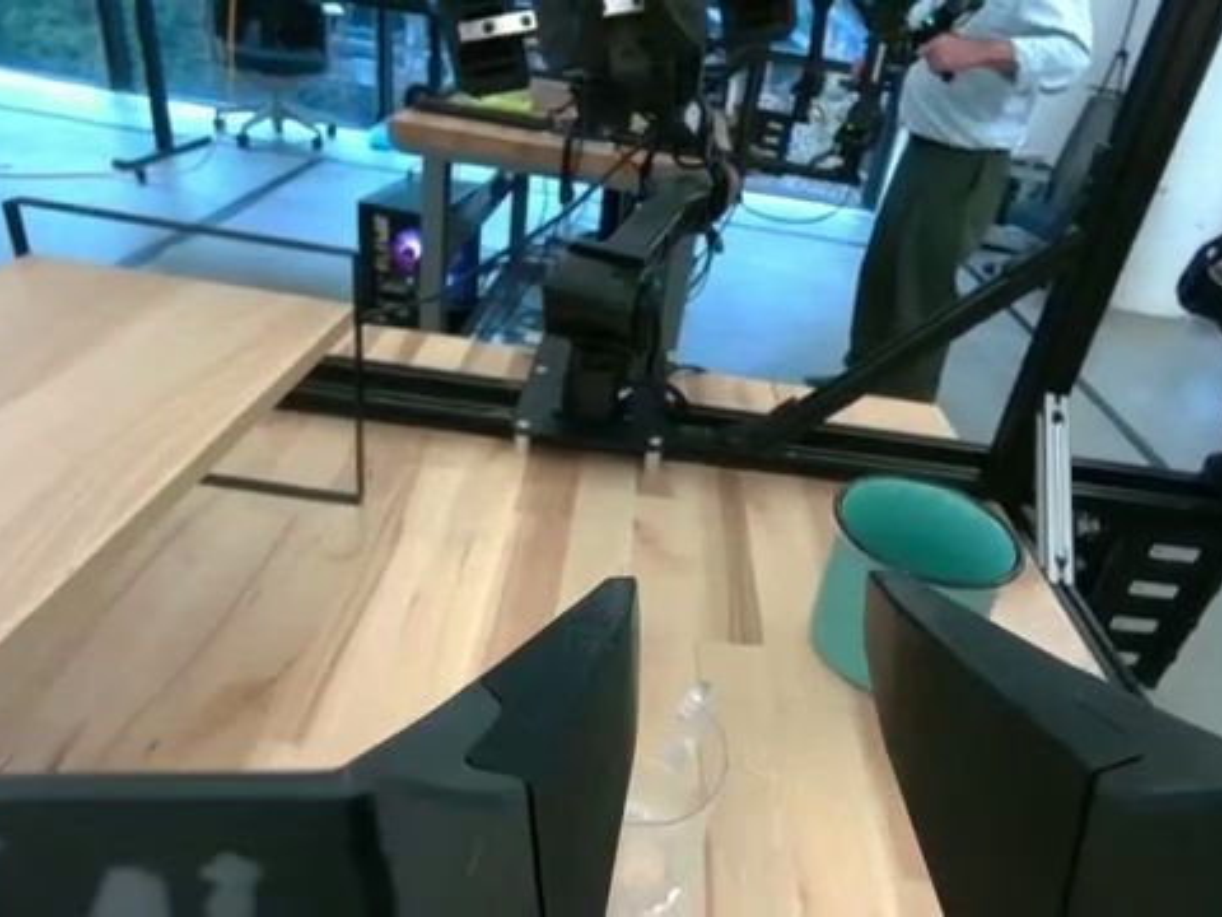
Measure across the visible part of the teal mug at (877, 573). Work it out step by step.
True size ≈ 12.4 cm
Opposite edges: (813, 614), (983, 508)
Apparent size = sqrt((983 - 813)^2 + (614 - 508)^2) = 200 px
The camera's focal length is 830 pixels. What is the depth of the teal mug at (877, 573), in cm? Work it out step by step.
Distance from the camera = focal length * true size / apparent size = 830 * 12.4 / 200 = 51.5 cm
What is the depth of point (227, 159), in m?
4.102
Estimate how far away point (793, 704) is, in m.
0.477
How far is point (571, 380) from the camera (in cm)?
67.1
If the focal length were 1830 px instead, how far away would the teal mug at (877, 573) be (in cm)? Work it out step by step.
Distance from the camera = focal length * true size / apparent size = 1830 * 12.4 / 200 = 113.5 cm
